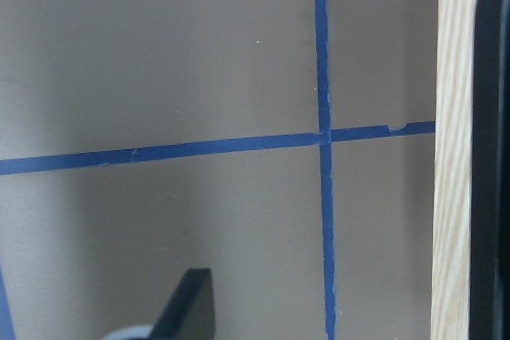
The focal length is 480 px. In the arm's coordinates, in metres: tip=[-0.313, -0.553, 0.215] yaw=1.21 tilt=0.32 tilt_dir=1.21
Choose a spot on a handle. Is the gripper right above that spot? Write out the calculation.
Handle: pixel (498, 176)
Spot straight below the gripper: (254, 161)
Error right in the picture ≈ 0.026 m
Error up in the picture ≈ 0.041 m (measured in the arm's xy plane; from this camera angle, the point appears below the landing spot)
Picture right, in the arm's axes = (cos(yaw), sin(yaw)) = (cos(1.21), sin(1.21)) = (0.353, 0.936)
Picture up, in the arm's axes = (-sin(yaw), cos(yaw)) = (-0.936, 0.353)
Move = error right × picture right + error up × picture up = 0.026 × (0.353, 0.936) + 0.041 × (-0.936, 0.353) = (-0.029, 0.039) m
New position = tip + move = (-0.313, -0.553) + (-0.029, 0.039) = (-0.342, -0.514) m
Distance to move = √((-0.029)² + 0.039²) = 0.049 m
Lined up (within 0.02 m)? 0.049 ≥ 0.02, so no
